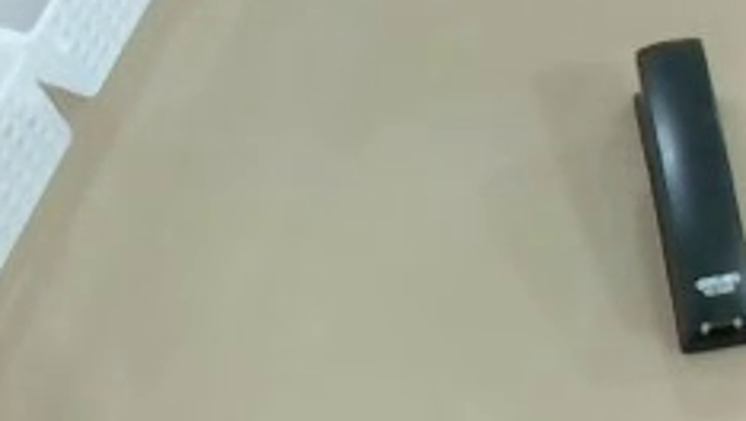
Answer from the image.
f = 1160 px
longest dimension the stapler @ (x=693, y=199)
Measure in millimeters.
About 121 mm.
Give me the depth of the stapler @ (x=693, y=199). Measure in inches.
About 16.6 in.
